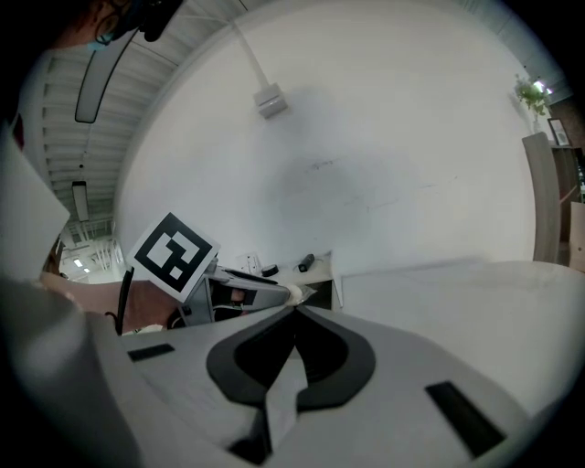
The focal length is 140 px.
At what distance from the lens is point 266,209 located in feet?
1.336

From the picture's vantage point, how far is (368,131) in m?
0.279

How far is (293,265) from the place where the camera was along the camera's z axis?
381mm

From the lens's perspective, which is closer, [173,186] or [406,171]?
[406,171]

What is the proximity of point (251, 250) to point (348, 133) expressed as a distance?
1.481 ft

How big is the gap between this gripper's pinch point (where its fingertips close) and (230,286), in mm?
67

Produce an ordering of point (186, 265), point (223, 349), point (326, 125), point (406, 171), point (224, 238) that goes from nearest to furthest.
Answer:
point (223, 349), point (186, 265), point (406, 171), point (326, 125), point (224, 238)

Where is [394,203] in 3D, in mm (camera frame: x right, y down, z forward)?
(250, -81, 296)

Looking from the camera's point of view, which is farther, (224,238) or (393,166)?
(224,238)

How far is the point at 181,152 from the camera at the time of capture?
490 mm

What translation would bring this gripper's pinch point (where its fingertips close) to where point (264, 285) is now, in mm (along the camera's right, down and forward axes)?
(-31, 11, 62)

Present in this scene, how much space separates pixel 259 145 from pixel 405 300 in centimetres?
53.3

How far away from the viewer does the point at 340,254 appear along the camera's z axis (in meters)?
0.363

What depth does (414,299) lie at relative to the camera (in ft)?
0.617

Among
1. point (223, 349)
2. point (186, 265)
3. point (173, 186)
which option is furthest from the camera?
point (173, 186)

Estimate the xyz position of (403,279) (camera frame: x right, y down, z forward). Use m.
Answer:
(0.249, 0.099, 0.258)

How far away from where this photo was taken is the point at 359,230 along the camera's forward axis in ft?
1.105

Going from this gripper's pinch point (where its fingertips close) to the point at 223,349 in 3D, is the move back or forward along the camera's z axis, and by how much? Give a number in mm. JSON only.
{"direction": "back", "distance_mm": 58}

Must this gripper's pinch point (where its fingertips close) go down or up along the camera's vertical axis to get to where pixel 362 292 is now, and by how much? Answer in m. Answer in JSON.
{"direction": "down", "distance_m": 0.072}

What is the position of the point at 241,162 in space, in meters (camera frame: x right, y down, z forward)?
(-0.171, -0.239, 0.403)

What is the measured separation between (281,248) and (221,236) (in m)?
0.244

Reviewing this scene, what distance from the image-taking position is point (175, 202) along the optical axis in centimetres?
55.4

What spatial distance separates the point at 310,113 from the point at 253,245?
17.17 inches

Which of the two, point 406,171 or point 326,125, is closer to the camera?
point 406,171

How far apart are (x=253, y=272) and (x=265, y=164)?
34.7 cm

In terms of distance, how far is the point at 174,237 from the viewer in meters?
0.096

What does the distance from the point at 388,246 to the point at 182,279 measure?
16.00 inches
